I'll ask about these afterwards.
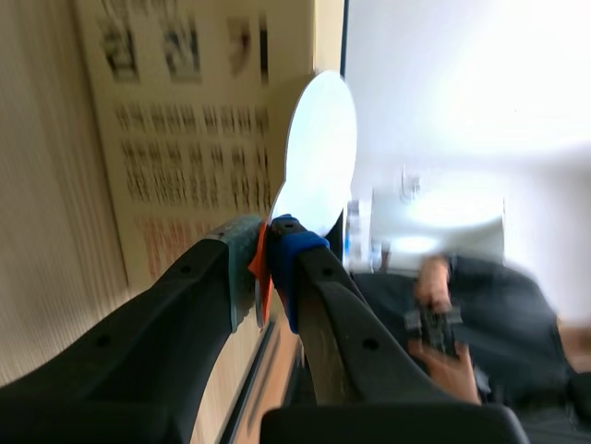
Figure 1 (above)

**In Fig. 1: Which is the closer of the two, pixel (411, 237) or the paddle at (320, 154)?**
paddle at (320, 154)

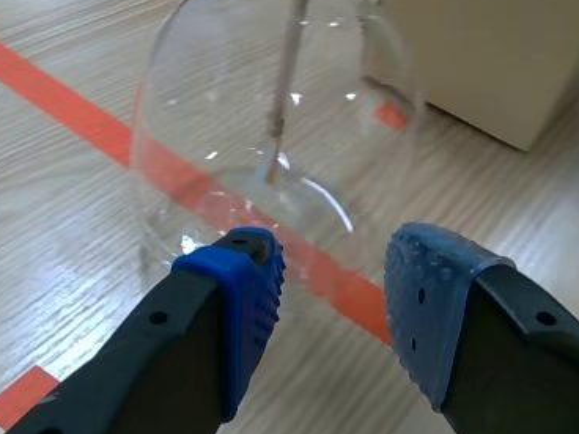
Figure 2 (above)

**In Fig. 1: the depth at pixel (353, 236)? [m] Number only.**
2.80

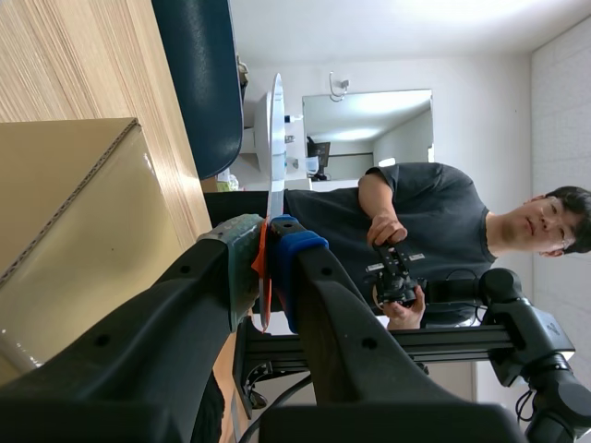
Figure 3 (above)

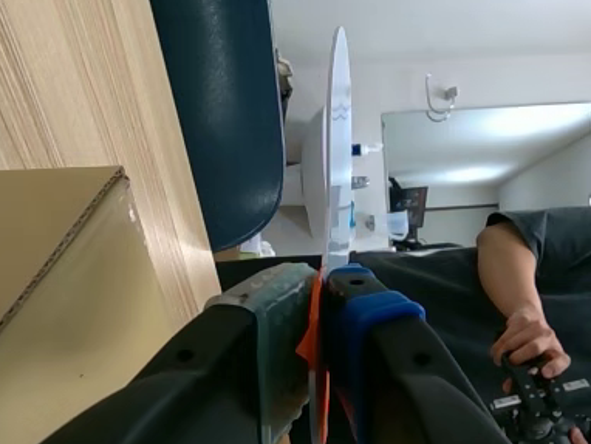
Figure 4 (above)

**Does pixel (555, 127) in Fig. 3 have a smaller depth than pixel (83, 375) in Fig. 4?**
Nope

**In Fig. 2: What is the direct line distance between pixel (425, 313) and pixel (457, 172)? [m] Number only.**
0.17

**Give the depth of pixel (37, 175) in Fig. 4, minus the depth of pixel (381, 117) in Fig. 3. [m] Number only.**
-2.80

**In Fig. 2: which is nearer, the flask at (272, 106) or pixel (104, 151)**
flask at (272, 106)

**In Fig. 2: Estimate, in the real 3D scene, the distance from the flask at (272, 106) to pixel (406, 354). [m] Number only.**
0.07

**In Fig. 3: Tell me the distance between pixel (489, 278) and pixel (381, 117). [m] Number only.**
2.22

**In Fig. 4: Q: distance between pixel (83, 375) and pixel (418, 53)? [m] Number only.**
2.75

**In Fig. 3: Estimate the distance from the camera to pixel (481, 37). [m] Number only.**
2.30

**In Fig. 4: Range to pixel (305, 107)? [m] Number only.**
2.82

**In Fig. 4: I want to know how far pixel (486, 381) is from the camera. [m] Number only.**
0.93

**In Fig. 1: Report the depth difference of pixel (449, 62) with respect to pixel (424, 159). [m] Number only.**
-1.05

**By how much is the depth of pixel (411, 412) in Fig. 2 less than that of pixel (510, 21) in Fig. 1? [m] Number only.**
1.18

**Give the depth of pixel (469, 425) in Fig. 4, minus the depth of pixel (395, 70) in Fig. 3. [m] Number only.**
-2.57

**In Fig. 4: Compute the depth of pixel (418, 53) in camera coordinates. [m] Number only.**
2.71

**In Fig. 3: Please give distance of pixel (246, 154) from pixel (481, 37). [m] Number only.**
1.71

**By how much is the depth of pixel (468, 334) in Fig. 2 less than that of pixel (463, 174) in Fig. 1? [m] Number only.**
2.62

